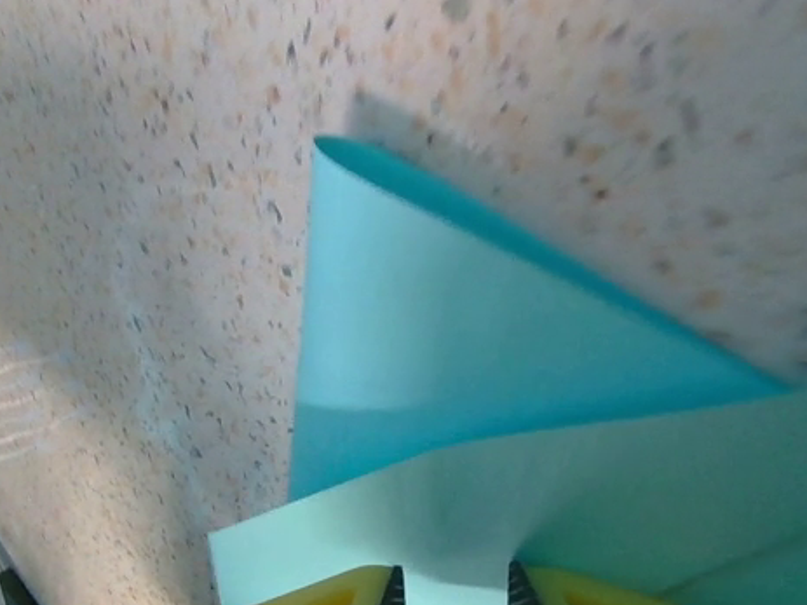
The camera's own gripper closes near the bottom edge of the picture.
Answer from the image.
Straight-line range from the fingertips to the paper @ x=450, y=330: 4 cm.
